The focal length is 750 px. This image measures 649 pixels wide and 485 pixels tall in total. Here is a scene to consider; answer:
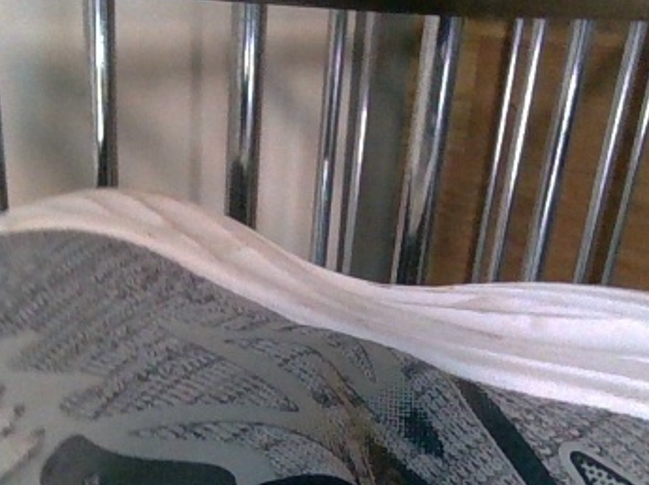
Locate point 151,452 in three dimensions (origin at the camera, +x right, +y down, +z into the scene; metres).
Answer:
(-0.024, 0.029, 0.099)

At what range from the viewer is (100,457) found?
10.1cm

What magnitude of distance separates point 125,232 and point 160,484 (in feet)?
0.324

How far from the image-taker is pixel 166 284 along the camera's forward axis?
16.2 centimetres

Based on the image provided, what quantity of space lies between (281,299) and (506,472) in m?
0.074

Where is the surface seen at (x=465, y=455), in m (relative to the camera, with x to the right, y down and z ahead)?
(0.022, 0.033, 0.114)

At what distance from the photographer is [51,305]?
0.150 m

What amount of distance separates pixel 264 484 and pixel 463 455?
0.039 meters

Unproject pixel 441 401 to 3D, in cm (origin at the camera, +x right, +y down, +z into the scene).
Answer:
(1.9, 2.7, 12.4)

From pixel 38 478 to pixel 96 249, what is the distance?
0.251 feet

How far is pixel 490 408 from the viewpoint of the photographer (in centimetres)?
12.3

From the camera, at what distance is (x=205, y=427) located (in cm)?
10.3

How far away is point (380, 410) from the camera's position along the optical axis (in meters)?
0.123

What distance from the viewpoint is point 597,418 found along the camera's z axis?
0.422 feet

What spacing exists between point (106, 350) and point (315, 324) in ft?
0.168

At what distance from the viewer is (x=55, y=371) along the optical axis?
0.130 metres

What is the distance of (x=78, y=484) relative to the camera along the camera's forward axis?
9.8 cm
